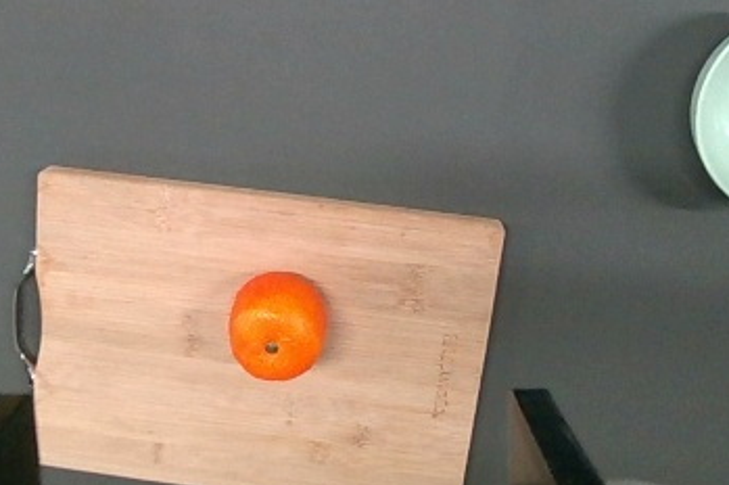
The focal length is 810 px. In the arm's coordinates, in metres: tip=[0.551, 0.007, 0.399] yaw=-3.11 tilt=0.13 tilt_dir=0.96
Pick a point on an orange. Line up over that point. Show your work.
Orange: at (276, 318)
Going straight down, the gripper lands at: (358, 116)
Gap right in the picture ≈ -0.052 m
Gap up in the picture ≈ -0.122 m
Picture right, in the arm's axes = (cos(yaw), sin(yaw)) = (cos(-3.11), sin(-3.11)) = (-1.000, -0.032)
Picture up, in the arm's axes = (-sin(yaw), cos(yaw)) = (0.032, -1.000)
Move = gap right × picture right + gap up × picture up = -0.052 × (-1.000, -0.032) + (-0.122) × (0.032, -1.000) = (0.048, 0.124) m
Target = tip + move = (0.551, 0.007) + (0.048, 0.124) = (0.599, 0.131) m
Distance to move = √(0.048² + 0.124²) = 0.133 m
Lined up to begin with (within 0.02 m)? 0.133 ≥ 0.02, so no
